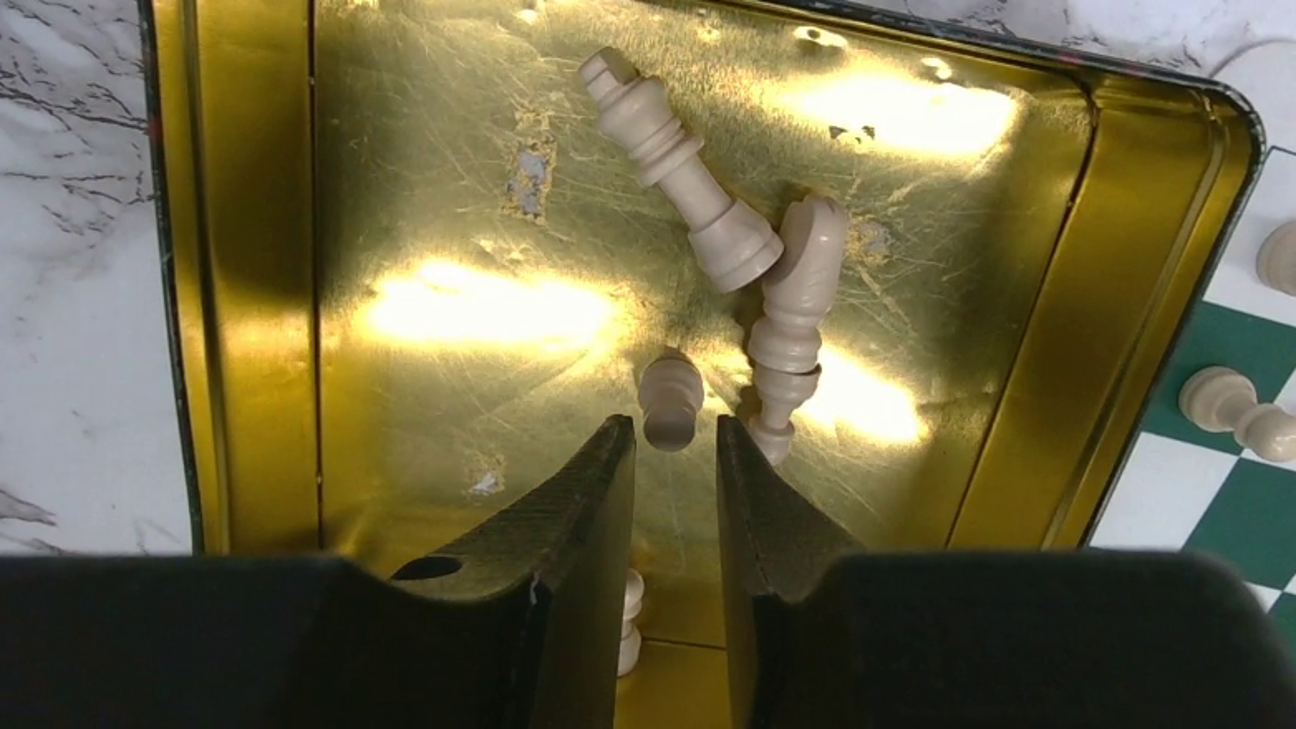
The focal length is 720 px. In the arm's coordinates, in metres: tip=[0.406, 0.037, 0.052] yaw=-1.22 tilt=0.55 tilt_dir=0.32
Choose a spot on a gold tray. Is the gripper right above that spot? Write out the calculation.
Gold tray: pixel (436, 280)
Spot straight below the gripper: (675, 415)
Offset right in the picture: about -0.057 m
Offset up in the picture: about 0.025 m
Picture right, in the arm's axes = (cos(yaw), sin(yaw)) = (cos(-1.22), sin(-1.22)) = (0.344, -0.939)
Picture up, in the arm's axes = (-sin(yaw), cos(yaw)) = (0.939, 0.344)
Move = offset right * picture right + offset up * picture up = -0.057 * (0.344, -0.939) + 0.025 * (0.939, 0.344) = (0.004, 0.062) m
Goal = tip + move = (0.406, 0.037) + (0.004, 0.062) = (0.410, 0.099) m
Length of the move = sqrt(0.004^2 + 0.062^2) = 0.062 m
Lined up (within 0.02 m)? 0.062 >= 0.02, so no
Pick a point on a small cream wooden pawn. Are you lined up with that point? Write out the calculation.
Small cream wooden pawn: pixel (1222, 406)
Spot straight below the gripper: (675, 415)
Offset right in the picture: about 0.133 m
Offset up in the picture: about -0.006 m
Picture right, in the arm's axes = (cos(yaw), sin(yaw)) = (cos(-1.22), sin(-1.22)) = (0.344, -0.939)
Picture up, in the arm's axes = (-sin(yaw), cos(yaw)) = (0.939, 0.344)
Move = offset right * picture right + offset up * picture up = 0.133 * (0.344, -0.939) + (-0.006) * (0.939, 0.344) = (0.040, -0.127) m
Goal = tip + move = (0.406, 0.037) + (0.040, -0.127) = (0.446, -0.090) m
Length of the move = sqrt(0.040^2 + (-0.127)^2) = 0.133 m
Lined up (within 0.02 m)? 0.133 >= 0.02, so no
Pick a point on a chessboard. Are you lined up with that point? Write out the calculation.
Chessboard: pixel (1290, 521)
Spot straight below the gripper: (675, 415)
Offset right in the picture: about 0.170 m
Offset up in the picture: about -0.047 m
Picture right, in the arm's axes = (cos(yaw), sin(yaw)) = (cos(-1.22), sin(-1.22)) = (0.344, -0.939)
Picture up, in the arm's axes = (-sin(yaw), cos(yaw)) = (0.939, 0.344)
Move = offset right * picture right + offset up * picture up = 0.170 * (0.344, -0.939) + (-0.047) * (0.939, 0.344) = (0.014, -0.176) m
Goal = tip + move = (0.406, 0.037) + (0.014, -0.176) = (0.420, -0.139) m
Length of the move = sqrt(0.014^2 + (-0.176)^2) = 0.177 m
Lined up (within 0.02 m)? 0.177 >= 0.02, so no
